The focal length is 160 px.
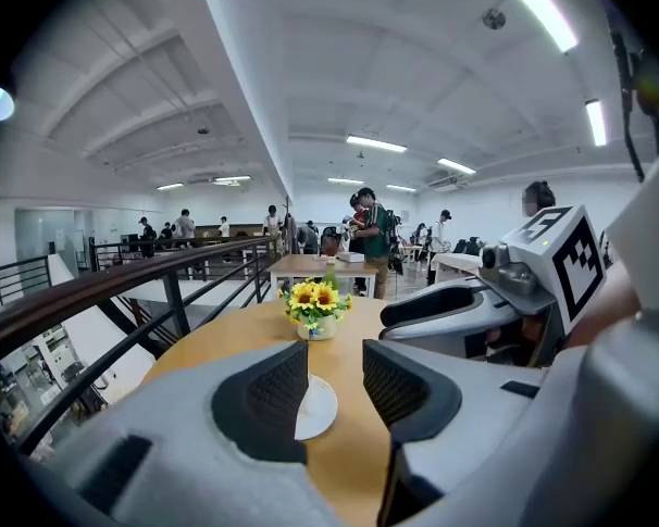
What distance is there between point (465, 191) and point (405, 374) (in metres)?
7.033

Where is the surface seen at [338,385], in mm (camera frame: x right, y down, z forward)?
(19, 270, 314)

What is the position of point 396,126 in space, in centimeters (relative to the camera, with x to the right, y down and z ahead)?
(141.0, -294.6, 274.3)

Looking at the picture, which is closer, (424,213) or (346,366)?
(346,366)

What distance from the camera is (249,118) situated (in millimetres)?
1138

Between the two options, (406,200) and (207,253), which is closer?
(207,253)

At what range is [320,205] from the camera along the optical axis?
5.649m

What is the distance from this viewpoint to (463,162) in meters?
3.506

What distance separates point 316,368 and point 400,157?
534.1cm

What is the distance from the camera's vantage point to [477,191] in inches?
161.32

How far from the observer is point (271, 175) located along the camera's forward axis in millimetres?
2683

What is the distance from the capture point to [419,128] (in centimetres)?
265.5

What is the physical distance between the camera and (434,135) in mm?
2745

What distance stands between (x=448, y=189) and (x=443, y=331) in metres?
7.129

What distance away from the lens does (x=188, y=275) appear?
9.526 ft

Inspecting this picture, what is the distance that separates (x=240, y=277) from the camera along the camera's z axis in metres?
3.220

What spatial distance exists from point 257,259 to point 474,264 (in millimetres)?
3172

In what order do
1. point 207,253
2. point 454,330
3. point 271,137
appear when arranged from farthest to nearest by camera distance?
point 271,137, point 207,253, point 454,330

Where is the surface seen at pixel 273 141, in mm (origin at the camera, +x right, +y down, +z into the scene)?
(-832, -1781, 2017)

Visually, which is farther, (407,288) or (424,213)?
(424,213)

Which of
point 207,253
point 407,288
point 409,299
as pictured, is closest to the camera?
point 409,299

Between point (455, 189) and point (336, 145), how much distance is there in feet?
15.407

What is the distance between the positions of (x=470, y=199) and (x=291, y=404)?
691.8cm
